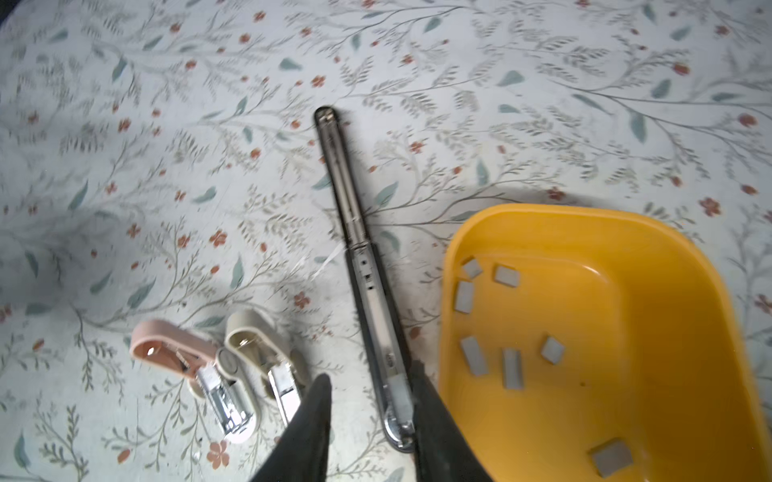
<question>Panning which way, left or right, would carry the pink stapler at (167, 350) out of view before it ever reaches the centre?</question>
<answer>Right</answer>
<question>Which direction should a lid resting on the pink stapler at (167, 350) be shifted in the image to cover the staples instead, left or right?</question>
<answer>Right</answer>
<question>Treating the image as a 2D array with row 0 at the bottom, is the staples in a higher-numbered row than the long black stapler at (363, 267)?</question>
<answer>No</answer>
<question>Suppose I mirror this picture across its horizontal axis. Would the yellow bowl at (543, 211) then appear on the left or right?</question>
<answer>Right</answer>
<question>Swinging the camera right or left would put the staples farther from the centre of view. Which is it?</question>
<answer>Left</answer>
